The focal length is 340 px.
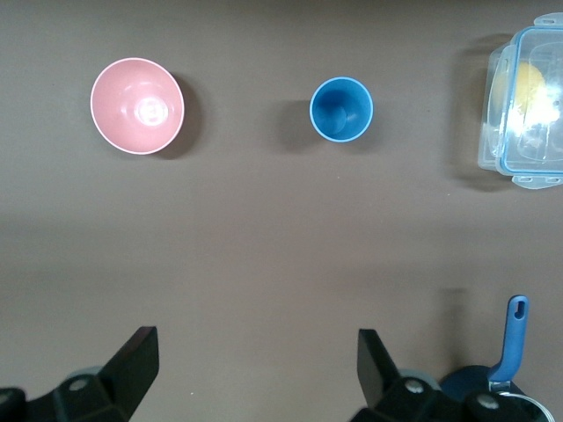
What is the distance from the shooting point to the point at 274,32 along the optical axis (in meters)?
0.528

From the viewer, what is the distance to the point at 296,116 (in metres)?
0.549

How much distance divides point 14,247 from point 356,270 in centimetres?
59.0

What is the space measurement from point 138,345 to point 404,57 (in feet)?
1.837

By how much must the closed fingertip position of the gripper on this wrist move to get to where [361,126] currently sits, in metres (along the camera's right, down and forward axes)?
(0.118, -0.177, 0.300)

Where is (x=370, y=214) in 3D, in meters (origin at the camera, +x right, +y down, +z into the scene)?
(0.147, 0.003, 0.575)

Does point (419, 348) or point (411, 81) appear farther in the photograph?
point (419, 348)

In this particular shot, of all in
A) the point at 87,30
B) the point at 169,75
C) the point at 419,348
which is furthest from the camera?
the point at 419,348

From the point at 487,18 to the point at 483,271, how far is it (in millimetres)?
415

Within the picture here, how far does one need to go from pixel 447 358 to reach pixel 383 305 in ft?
0.532

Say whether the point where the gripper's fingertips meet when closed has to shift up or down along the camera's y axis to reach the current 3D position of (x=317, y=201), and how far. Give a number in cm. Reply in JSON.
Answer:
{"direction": "up", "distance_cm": 7.8}

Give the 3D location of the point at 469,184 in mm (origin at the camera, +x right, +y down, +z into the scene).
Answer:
(312, -48, 570)

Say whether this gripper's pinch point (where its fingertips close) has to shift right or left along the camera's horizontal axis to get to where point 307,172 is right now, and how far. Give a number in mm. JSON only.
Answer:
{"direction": "right", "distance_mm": 50}

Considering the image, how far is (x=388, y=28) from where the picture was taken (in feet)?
1.734

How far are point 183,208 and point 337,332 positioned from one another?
0.348 meters

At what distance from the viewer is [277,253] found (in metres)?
0.585

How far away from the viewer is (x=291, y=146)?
556mm

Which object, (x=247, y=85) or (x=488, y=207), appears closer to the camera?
(x=247, y=85)

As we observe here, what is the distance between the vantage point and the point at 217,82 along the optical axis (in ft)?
1.769

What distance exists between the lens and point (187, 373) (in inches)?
24.43

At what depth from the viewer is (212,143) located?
55.5cm

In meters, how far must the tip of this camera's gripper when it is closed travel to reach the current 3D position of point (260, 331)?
0.471

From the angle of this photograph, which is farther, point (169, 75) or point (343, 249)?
point (343, 249)

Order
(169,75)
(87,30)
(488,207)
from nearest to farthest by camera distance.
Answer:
(169,75) → (87,30) → (488,207)

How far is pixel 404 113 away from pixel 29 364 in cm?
79.3

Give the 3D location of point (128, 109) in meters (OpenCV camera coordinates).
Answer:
(-0.241, -0.160, 0.526)

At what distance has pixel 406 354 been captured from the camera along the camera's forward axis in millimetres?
619
